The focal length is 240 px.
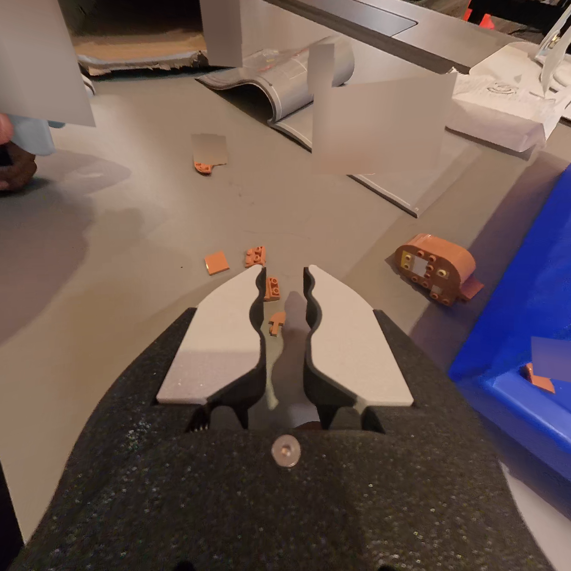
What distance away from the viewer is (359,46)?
36.6 cm

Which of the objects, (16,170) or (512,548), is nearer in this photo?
(512,548)

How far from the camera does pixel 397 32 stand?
0.389 metres

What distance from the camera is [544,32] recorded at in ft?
3.511

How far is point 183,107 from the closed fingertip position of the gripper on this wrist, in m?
0.286

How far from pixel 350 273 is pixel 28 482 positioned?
9.06 inches

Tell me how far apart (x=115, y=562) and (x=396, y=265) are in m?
0.201

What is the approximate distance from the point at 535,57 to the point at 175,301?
557 millimetres

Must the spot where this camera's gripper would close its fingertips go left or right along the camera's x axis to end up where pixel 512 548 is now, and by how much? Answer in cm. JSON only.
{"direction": "right", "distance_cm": 3.9}

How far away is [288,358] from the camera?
159mm

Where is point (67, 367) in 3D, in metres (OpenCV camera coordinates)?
(-0.142, 0.054, 0.157)

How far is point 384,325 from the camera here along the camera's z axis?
8.8cm

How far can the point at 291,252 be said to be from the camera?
197mm

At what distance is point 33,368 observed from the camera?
0.156m

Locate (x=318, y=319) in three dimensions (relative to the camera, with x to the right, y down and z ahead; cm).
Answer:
(1.3, 1.3, 9.1)

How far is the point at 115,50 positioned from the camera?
1.168ft

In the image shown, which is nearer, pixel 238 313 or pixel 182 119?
pixel 238 313

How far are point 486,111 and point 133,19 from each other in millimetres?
562

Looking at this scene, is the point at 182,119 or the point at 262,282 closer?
the point at 262,282

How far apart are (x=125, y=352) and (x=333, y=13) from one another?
61.9cm

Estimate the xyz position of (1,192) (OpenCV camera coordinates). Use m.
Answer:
(-0.271, -0.089, 0.229)

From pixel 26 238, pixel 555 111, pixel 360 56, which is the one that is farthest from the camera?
pixel 360 56

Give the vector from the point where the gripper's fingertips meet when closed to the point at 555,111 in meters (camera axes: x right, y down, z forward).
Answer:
(0.283, -0.172, 0.107)

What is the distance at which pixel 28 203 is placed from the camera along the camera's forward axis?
22.2cm

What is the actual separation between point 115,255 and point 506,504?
0.245 meters

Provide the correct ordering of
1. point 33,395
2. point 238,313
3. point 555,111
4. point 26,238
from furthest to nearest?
point 555,111 → point 26,238 → point 33,395 → point 238,313

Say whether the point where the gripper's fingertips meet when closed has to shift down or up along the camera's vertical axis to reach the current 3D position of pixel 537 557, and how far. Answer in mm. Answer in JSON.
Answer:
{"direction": "down", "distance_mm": 56}
